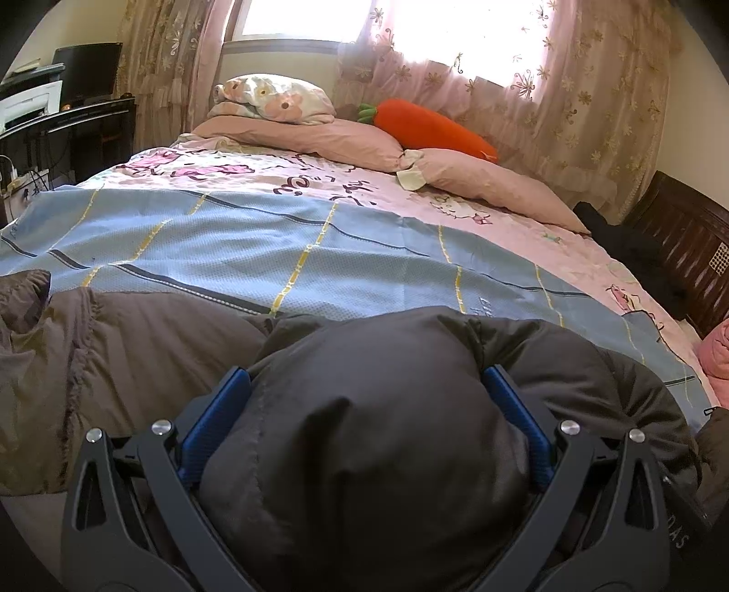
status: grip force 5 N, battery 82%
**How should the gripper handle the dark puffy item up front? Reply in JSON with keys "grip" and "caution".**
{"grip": "pinch a thick fold of the fabric and lift slowly", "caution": "it is soft and bulky, so avoid snagging or tearing the thin shell"}

**Report the depth value at the surface at (546, 185). (in millimeters)**
947 mm, roughly.

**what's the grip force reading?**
5 N

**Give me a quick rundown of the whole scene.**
It's a bedroom with a wide bed covered in pink patterned bedding, with pillows and a carrot-shaped plush at the far side. Sheer floral curtains hang at a bright window, and a desk with office equipment stands at the left. In the foreground, two gripper fingers are at a dark puffy garment.

**Out of the blue striped blanket at (274, 255) and the padded jacket at (365, 456), which is closer in?**
Should be the padded jacket.

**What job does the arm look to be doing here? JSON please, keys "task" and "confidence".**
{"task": "handling a puffy garment on a bed, possibly folding or tidying it", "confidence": "medium"}

